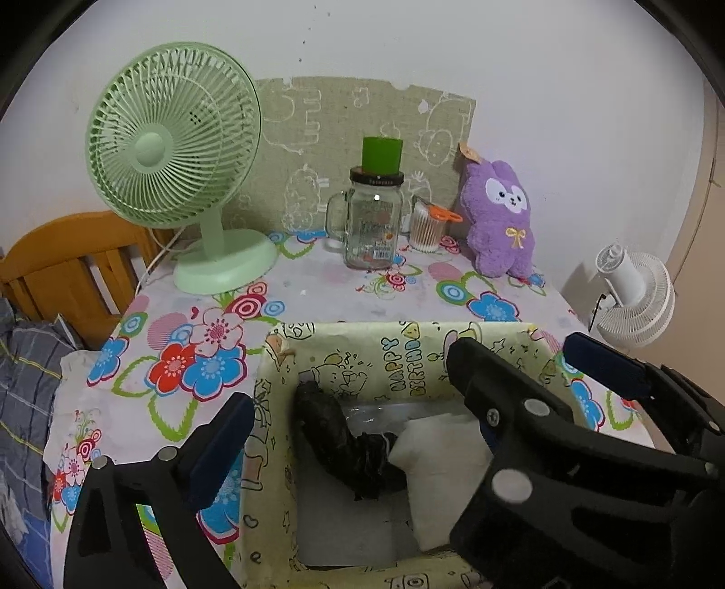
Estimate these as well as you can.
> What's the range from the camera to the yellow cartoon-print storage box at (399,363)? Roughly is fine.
7 inches
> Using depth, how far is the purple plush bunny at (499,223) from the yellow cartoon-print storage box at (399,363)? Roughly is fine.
13 inches
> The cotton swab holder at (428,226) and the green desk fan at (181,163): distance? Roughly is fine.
15 inches
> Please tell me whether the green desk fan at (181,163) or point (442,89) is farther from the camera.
point (442,89)
